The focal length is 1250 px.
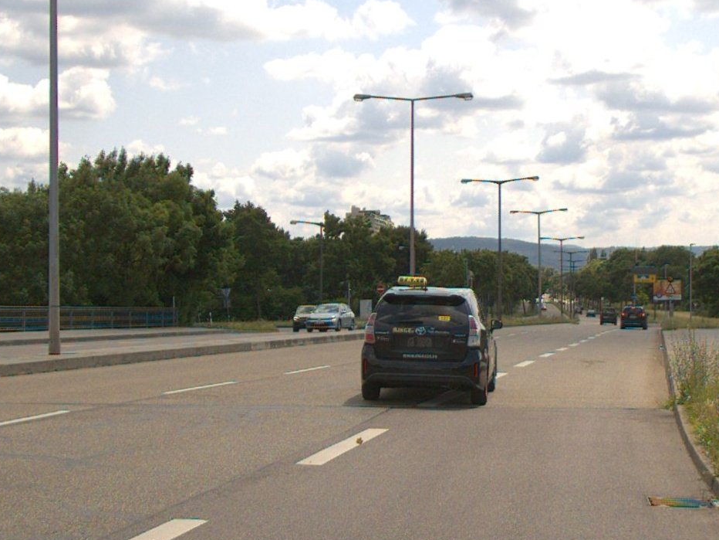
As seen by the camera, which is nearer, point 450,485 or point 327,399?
point 450,485

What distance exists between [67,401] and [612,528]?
968cm

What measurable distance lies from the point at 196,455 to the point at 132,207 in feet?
177

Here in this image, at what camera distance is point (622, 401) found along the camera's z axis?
18.3m

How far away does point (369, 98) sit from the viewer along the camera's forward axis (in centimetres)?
5810

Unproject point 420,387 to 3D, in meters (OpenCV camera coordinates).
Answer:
(0.81, 1.51, 16.81)

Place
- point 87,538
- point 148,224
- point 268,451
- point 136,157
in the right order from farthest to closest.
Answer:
1. point 136,157
2. point 148,224
3. point 268,451
4. point 87,538

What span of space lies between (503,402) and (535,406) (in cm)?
74

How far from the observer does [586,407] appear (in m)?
17.0

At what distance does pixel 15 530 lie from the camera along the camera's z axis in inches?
314

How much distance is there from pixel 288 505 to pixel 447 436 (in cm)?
474

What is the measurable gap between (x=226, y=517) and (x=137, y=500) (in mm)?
948

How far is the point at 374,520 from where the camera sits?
843 cm

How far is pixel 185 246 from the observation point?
67.5 meters

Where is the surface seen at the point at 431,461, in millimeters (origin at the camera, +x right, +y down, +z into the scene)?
(671, 1687, 11523)

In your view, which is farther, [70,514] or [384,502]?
[384,502]

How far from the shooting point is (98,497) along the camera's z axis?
922cm

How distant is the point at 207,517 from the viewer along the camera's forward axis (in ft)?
27.7

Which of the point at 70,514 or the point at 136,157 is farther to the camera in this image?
the point at 136,157

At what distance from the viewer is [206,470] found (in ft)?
34.9

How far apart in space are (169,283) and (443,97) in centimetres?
2211

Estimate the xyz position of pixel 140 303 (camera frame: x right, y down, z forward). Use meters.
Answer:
(-12.09, 1.77, 68.78)

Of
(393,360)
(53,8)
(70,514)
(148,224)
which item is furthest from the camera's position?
(148,224)
